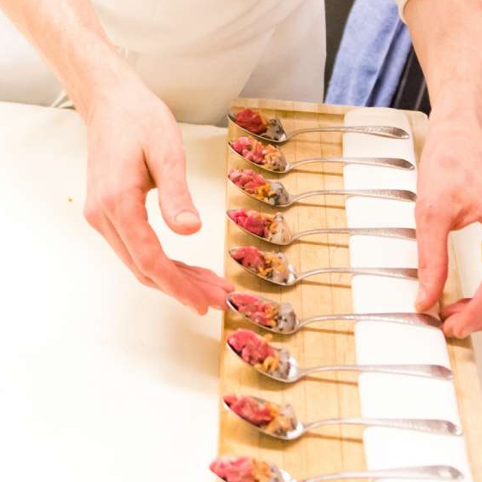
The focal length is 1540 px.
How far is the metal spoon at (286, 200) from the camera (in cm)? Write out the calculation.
Opposite edges: (229, 180), (414, 200)
Real size across the view ≈ 15.9 cm
Apparent size = sqrt((414 - 229)^2 + (200 - 180)^2) = 186 px
Distance = focal length * real size / apparent size = 1540 * 15.9 / 186 = 131.6 cm
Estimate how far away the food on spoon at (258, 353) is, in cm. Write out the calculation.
Opposite edges: (227, 334), (298, 378)
Real size across the view ≈ 6.0 cm
Apparent size = sqrt((298 - 227)^2 + (378 - 334)^2) = 84 px
Distance = focal length * real size / apparent size = 1540 * 6.0 / 84 = 110.0 cm
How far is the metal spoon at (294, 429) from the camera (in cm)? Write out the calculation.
Opposite edges: (224, 405), (460, 434)
Real size across the view ≈ 16.3 cm
Apparent size = sqrt((460 - 224)^2 + (434 - 405)^2) = 238 px
Distance = focal length * real size / apparent size = 1540 * 16.3 / 238 = 105.5 cm
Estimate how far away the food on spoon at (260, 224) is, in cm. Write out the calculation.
Opposite edges: (226, 216), (294, 239)
Real size across the view ≈ 5.8 cm
Apparent size = sqrt((294 - 226)^2 + (239 - 216)^2) = 72 px
Distance = focal length * real size / apparent size = 1540 * 5.8 / 72 = 124.1 cm
